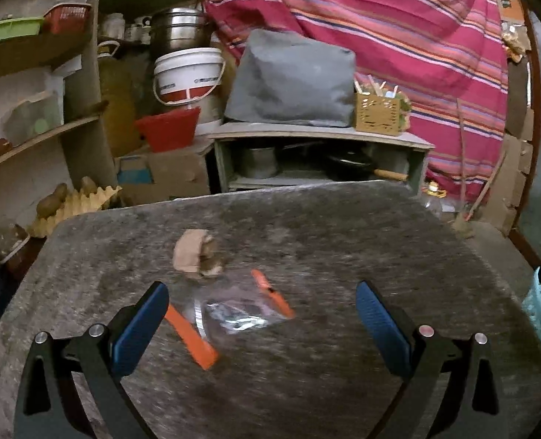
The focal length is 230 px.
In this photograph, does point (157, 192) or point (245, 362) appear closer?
point (245, 362)

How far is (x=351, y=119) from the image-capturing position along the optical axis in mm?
692

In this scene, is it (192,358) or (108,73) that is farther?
(108,73)

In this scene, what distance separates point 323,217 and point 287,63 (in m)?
0.589

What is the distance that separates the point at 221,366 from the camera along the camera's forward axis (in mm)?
151

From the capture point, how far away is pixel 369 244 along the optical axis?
270mm

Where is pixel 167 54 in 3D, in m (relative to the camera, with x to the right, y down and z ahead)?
(-0.389, -0.637, 0.643)

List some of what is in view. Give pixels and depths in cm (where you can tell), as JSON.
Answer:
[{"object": "crumpled wad", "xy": [194, 253], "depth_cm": 21.5}, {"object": "clear bag", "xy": [238, 309]}, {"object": "table", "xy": [335, 235], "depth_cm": 28.9}]

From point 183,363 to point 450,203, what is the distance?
5.032ft

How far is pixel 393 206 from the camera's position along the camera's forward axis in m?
0.343

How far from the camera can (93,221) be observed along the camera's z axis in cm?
31.9

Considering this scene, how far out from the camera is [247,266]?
0.249m

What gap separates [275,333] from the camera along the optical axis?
178 millimetres

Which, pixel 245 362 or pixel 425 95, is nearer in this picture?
pixel 245 362

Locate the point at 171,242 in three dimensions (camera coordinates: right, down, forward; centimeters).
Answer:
(-13.1, 3.1, 28.4)

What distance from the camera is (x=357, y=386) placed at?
0.129m

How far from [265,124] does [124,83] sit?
0.580 metres
